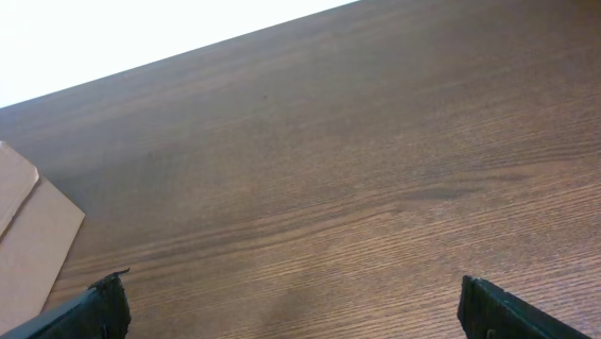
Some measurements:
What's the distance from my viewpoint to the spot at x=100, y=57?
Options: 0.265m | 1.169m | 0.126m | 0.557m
0.557m
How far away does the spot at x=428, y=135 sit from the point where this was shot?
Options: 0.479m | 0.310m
0.310m
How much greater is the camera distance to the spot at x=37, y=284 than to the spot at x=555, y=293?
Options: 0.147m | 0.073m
0.073m
